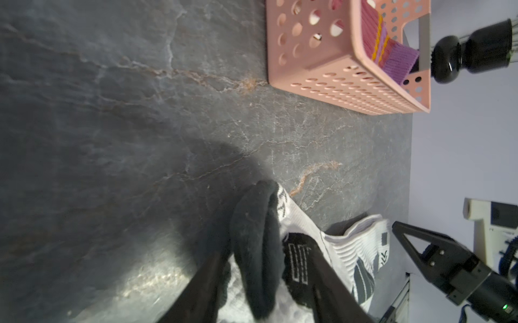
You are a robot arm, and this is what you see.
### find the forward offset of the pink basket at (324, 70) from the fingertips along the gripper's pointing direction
0.077 meters along the approach axis.

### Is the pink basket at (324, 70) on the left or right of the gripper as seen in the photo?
Right, as far as I can tell.

